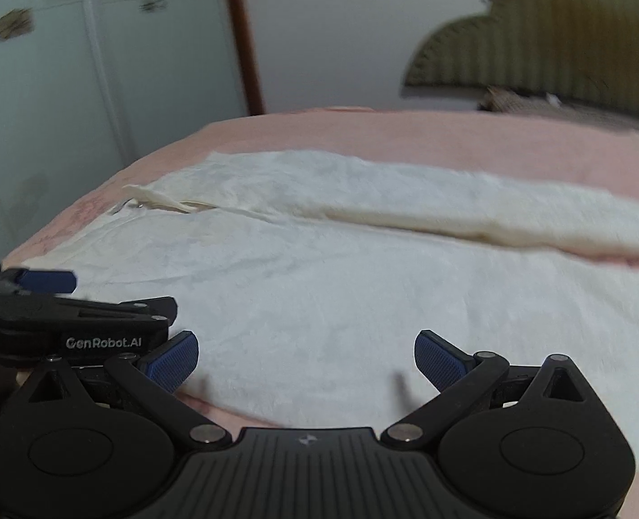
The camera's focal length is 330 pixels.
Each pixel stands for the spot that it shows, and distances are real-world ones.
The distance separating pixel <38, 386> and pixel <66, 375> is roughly 0.010 m.
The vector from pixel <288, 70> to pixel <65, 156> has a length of 1.111 m.
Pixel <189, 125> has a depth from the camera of 1.312 m.
